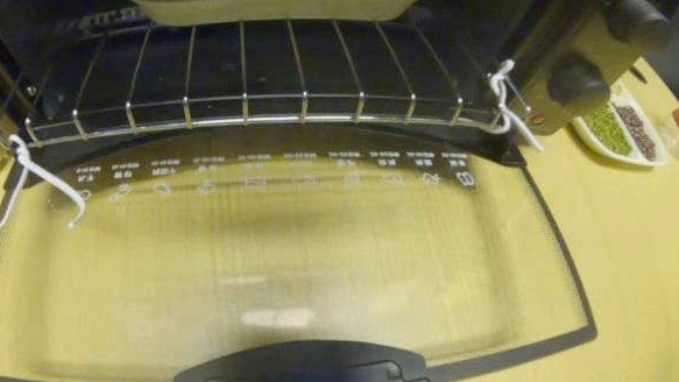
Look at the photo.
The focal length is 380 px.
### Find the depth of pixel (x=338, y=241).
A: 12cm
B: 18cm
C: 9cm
B: 18cm

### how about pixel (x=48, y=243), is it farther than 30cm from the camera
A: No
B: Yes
A: No

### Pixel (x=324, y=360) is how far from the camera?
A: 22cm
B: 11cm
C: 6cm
B: 11cm

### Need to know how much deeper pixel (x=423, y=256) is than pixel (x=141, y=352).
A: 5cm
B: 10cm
A: 5cm

